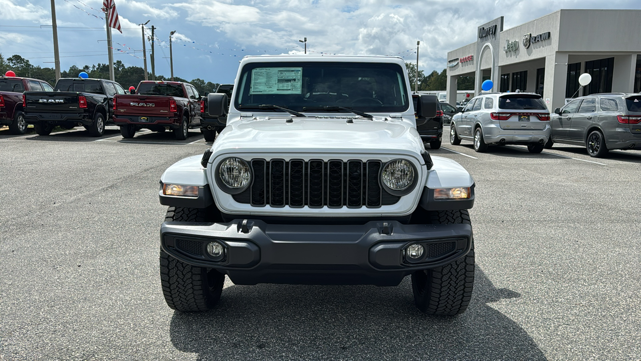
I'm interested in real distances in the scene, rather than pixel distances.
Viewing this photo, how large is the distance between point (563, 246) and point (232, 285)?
3315 millimetres

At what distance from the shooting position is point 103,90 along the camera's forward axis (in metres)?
19.1

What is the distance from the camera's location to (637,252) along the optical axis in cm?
515

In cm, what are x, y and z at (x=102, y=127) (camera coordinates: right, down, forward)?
(-754, -182, 1852)

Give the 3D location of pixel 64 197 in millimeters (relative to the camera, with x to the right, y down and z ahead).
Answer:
(-3647, 248, 7629)

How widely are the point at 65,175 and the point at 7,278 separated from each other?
5.93 meters

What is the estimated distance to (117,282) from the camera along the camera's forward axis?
4.19 m

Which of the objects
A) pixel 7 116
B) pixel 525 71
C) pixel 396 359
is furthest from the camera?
pixel 525 71

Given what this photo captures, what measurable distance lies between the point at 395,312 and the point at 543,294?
47.5 inches

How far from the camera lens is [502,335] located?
3.30 metres

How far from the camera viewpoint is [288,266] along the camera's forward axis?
9.51ft

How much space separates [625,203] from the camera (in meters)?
7.70

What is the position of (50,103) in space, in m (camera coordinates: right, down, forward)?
(-8.45, -2.40, 16.73)

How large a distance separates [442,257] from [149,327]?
1870mm

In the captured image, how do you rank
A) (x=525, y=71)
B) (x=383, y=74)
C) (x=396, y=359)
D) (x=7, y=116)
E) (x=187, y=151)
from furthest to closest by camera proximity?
1. (x=525, y=71)
2. (x=7, y=116)
3. (x=187, y=151)
4. (x=383, y=74)
5. (x=396, y=359)

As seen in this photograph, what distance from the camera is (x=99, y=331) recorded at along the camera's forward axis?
3.32 meters

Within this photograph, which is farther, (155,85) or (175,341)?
(155,85)

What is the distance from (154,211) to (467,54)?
134 ft

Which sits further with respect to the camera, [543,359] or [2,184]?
[2,184]

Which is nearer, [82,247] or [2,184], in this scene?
[82,247]

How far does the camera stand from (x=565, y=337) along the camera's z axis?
327 centimetres

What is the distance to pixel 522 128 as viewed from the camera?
1428cm

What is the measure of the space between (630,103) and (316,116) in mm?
11506
